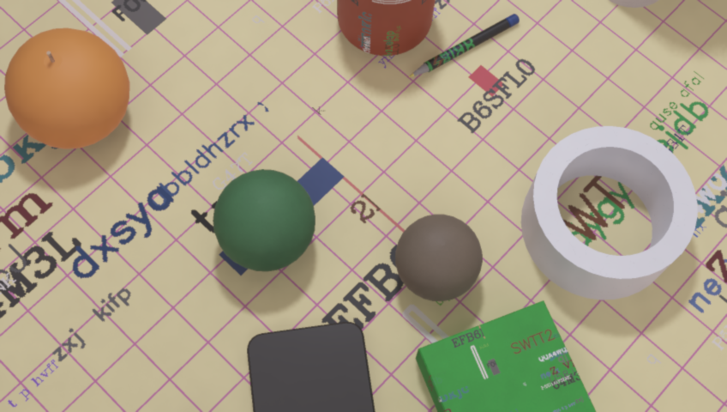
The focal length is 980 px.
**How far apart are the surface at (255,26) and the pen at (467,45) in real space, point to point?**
about 15.8 centimetres

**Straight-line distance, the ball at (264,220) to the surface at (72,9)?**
about 25.6 centimetres

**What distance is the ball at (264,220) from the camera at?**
about 60.7 centimetres

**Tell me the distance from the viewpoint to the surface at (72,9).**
about 73.4 centimetres

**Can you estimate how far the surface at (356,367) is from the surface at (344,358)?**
about 1.0 centimetres

